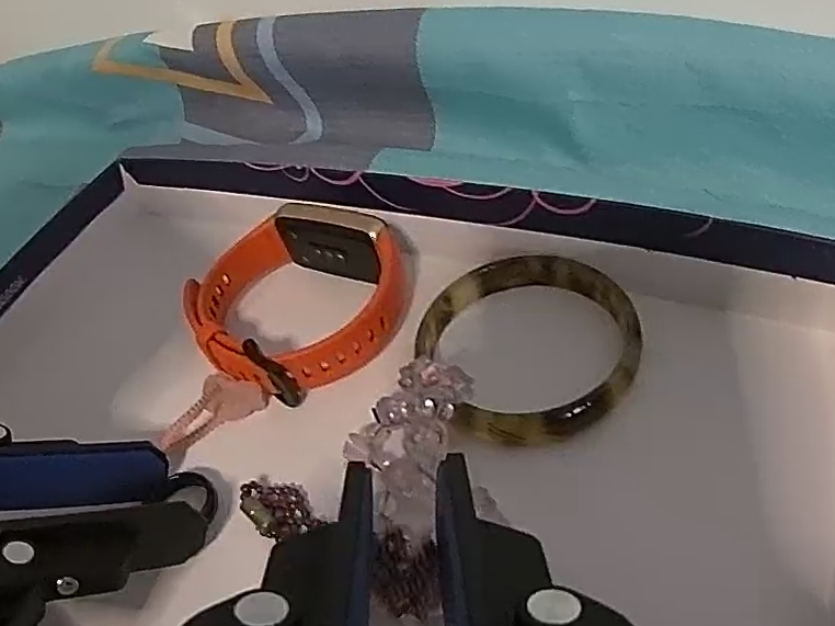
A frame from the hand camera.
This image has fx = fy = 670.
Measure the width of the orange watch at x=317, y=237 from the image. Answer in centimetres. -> It measures about 6.6cm.
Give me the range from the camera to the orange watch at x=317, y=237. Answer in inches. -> Around 8.4in.
